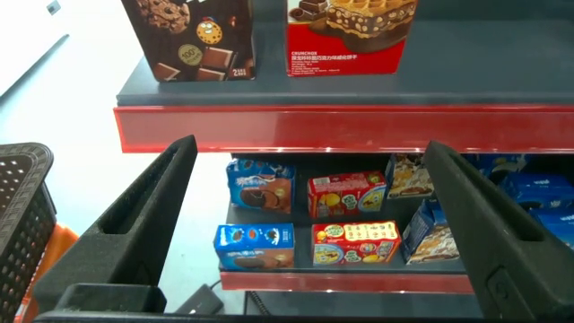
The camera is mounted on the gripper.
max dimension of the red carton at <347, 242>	14.5 cm
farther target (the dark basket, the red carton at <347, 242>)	The red carton
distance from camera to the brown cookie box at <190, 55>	23.5 cm
